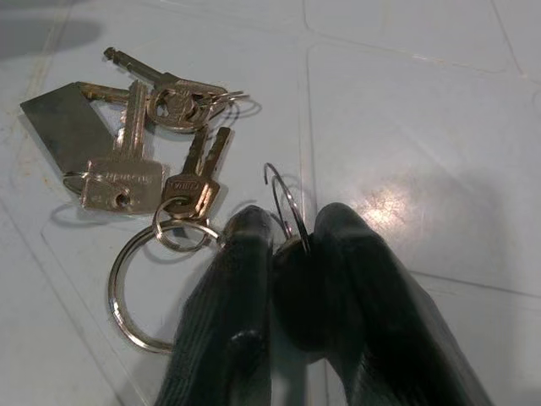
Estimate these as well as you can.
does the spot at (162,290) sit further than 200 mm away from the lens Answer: no
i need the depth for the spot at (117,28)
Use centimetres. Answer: 15 cm
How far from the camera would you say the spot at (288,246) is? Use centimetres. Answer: 12 cm
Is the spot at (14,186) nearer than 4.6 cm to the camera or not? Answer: no
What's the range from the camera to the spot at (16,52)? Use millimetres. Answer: 136 mm
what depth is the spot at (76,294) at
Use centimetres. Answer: 10 cm
